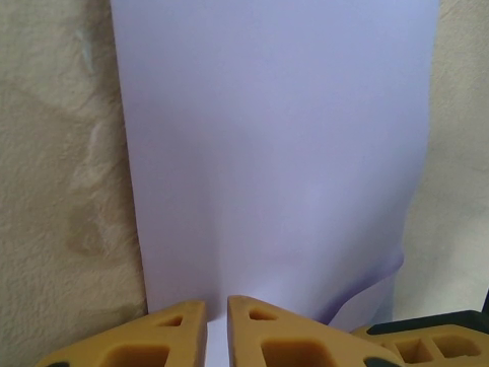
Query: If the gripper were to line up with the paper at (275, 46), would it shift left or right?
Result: Right
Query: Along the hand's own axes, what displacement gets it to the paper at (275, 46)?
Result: Right by 1.3 cm, up by 5.9 cm, forward by 1.5 cm
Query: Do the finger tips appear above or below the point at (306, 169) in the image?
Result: Below
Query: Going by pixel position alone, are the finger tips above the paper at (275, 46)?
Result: No
